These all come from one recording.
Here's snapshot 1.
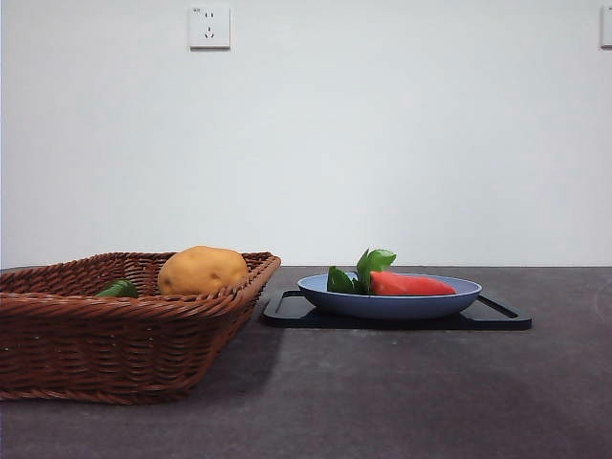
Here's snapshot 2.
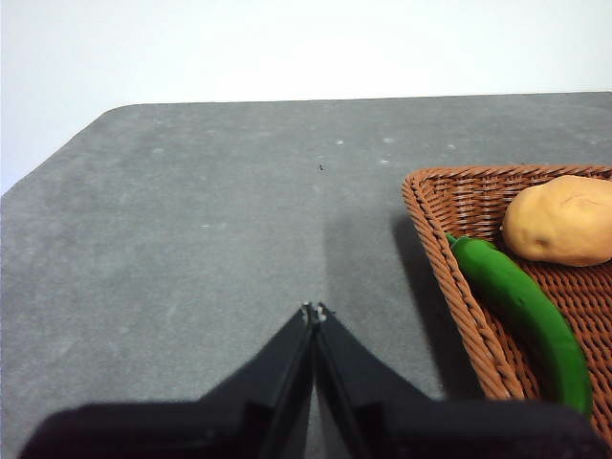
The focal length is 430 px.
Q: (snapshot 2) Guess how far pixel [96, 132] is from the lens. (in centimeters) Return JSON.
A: {"answer_cm": 63.6}
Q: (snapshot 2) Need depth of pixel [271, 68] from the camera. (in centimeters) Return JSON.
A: {"answer_cm": 72.7}
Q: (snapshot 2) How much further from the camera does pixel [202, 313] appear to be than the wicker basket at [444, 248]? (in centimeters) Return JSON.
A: {"answer_cm": 4.9}
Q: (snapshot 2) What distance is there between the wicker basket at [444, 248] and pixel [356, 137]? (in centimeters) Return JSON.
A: {"answer_cm": 37.0}
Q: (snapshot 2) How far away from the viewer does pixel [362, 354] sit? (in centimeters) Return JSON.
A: {"answer_cm": 9.7}
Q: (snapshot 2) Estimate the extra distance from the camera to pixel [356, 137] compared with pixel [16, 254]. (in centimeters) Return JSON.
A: {"answer_cm": 22.8}
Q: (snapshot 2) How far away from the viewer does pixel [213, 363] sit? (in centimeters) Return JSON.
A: {"answer_cm": 27.1}
